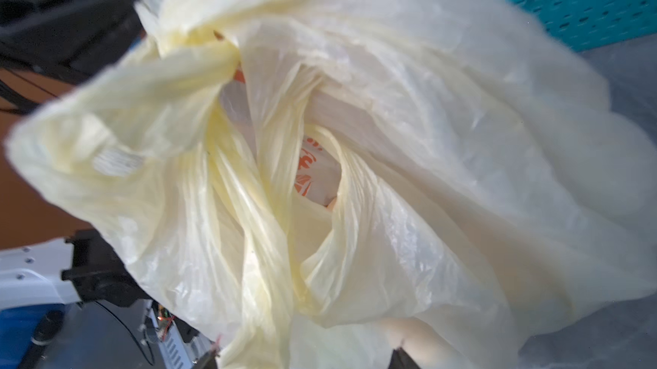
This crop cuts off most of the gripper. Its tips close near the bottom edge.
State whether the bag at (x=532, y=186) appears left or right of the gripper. right
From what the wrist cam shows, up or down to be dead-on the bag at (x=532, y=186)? up
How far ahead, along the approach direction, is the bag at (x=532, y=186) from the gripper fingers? around 1.9 centimeters
